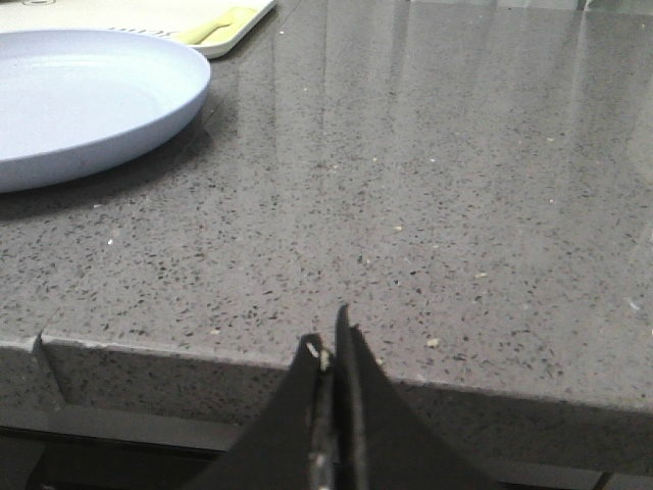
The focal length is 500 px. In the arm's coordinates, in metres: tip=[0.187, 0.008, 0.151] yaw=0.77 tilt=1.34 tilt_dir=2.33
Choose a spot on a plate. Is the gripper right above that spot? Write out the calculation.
Plate: pixel (88, 96)
Where the gripper would land: (335, 479)
Offset right in the image ≈ -0.168 m
Offset up in the image ≈ 0.272 m
Image right, in the arm's axes = (cos(yaw), sin(yaw)) = (cos(0.77), sin(0.77)) = (0.718, 0.696)
Image up, in the arm's axes = (-sin(yaw), cos(yaw)) = (-0.696, 0.718)
Move = offset right × image right + offset up × image up = -0.168 × (0.718, 0.696) + 0.272 × (-0.696, 0.718) = (-0.310, 0.078) m
Goal = tip + move = (0.187, 0.008) + (-0.310, 0.078) = (-0.123, 0.086) m
Length of the move = √((-0.310)² + 0.078²) = 0.320 m
Lined up (within 0.02 m)? 0.320 ≥ 0.02, so no
